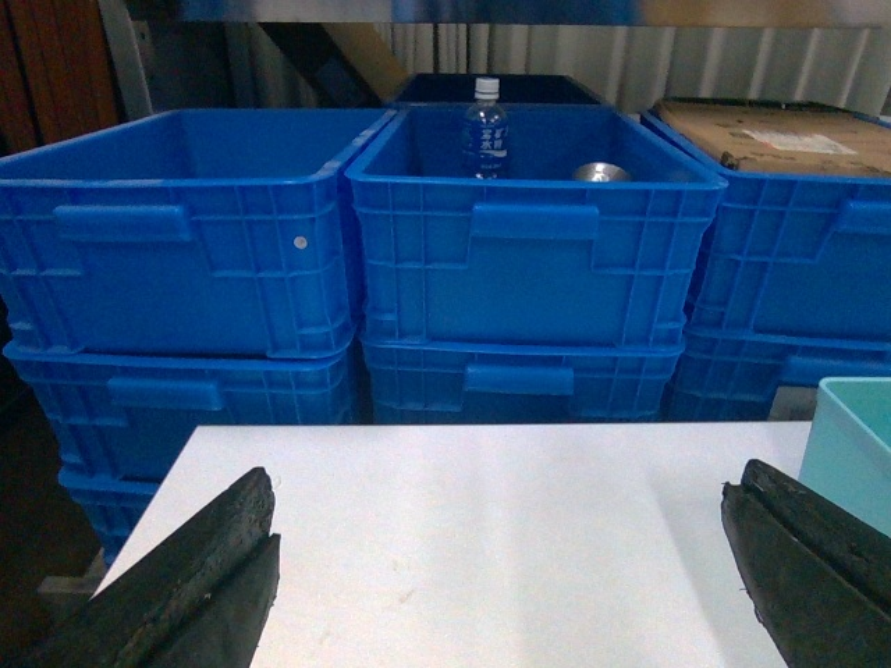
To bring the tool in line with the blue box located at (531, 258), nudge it right.
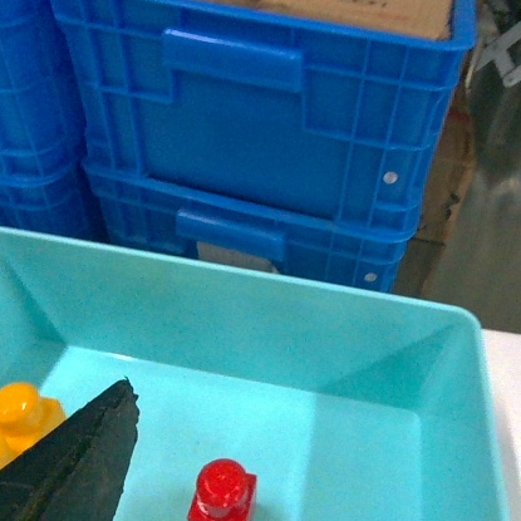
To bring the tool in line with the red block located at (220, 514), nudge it left.
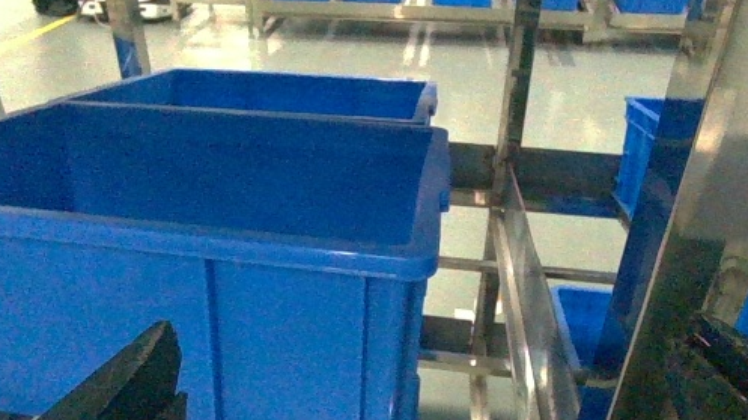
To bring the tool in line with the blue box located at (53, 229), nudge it left.
